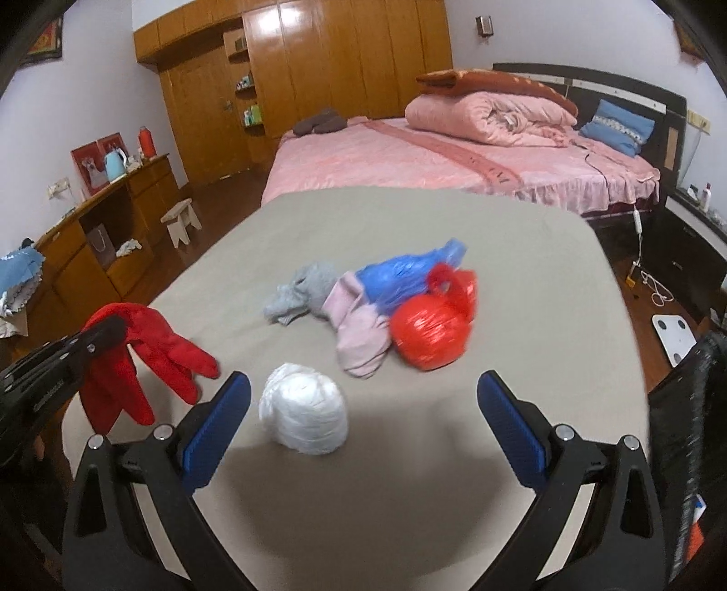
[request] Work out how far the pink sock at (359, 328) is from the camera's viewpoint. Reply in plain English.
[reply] Depth: 186 mm.
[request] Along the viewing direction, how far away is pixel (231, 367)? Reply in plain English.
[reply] Close to 210 mm.
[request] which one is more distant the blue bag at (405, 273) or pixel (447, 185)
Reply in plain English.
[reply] My answer is pixel (447, 185).
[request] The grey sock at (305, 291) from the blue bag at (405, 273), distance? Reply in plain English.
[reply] The distance is about 83 mm.
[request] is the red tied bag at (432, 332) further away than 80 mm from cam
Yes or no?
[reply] Yes.
